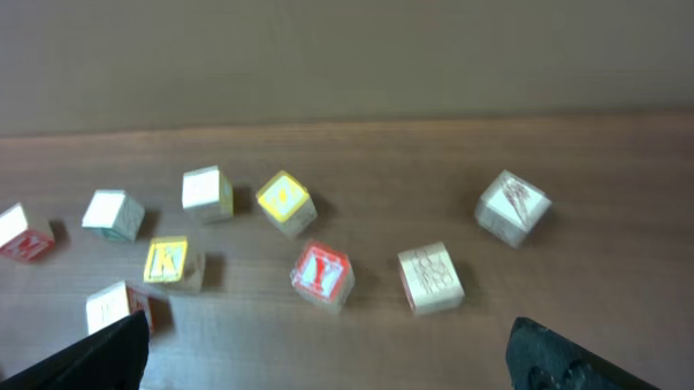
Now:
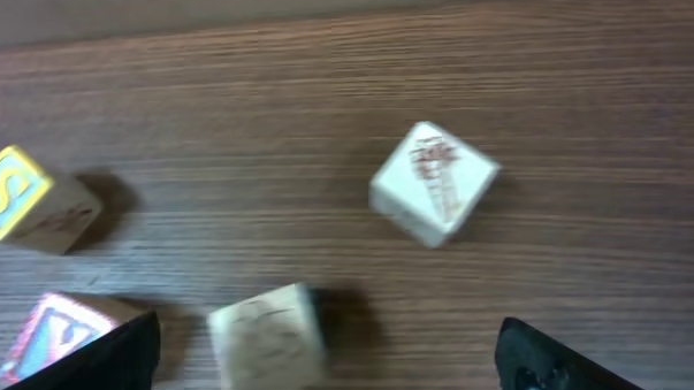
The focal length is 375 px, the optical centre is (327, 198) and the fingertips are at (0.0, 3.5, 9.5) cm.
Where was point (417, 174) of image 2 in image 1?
[507, 198]
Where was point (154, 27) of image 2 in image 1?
[341, 118]
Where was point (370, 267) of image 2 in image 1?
[476, 255]
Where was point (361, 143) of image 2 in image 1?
[467, 188]
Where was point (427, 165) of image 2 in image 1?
[511, 194]
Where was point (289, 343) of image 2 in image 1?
[443, 277]
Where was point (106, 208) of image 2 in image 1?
[318, 215]
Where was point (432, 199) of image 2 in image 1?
[517, 213]
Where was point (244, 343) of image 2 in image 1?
[421, 276]
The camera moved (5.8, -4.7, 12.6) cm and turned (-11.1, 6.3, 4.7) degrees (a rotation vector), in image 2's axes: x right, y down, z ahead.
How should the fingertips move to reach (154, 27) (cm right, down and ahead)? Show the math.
In image 1: (341, 118)
Lens distortion: small
Corrected for the turn = (341, 118) rotated by (11.1, -6.3, -4.7) degrees = (289, 38)
Disparity in x = 289 - 154 = 135 px
Pixels from centre = 289 - 327 = -38 px
Depth = (focal length * move right - pixels from centre * move ahead) / disparity = (375 * 5.8 - (-38) * 12.6) / 135 = (2175 - (-478.8)) / 135 = 2653.8 / 135 = 19.7 cm
Right of the camera: about -9.2 cm
Down from the camera: about -9.1 cm
Offset = (right, down, depth) - fingertips = (-9.2, -9.1, 19.7) - (0.0, 3.5, 9.5) = (-9.2, -12.6, 10.2) cm
Is that point where the fingertips would close? no
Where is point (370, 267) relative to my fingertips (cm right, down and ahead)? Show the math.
In image 1: (476, 255)
Lens distortion: small
Corrected for the turn = (476, 255) rotated by (11.1, -6.3, -4.7) degrees = (430, 171)
Disparity in y = 171 - 267 = -96 px
Pixels from centre = 171 - 198 = -27 px
Depth = (focal length * move down - pixels from centre * move ahead) / disparity = (375 * (-4.7) - (-27) * 12.6) / (-96) = (-1762.5 - (-340.2)) / (-96) = -1422.3 / (-96) = 14.8 cm
Right of the camera = (x - centre x) * depth / focal length = (370 - 327) * 14.8 / 375 = 1.7 cm
Down from the camera = (y - centre y) * depth / focal length = (267 - 198) * 14.8 / 375 = 2.7 cm
Offset = (right, down, depth) - fingertips = (1.7, 2.7, 14.8) - (0.0, 3.5, 9.5) = (1.7, -0.8, 5.3) cm
Is that point where the fingertips would close? no
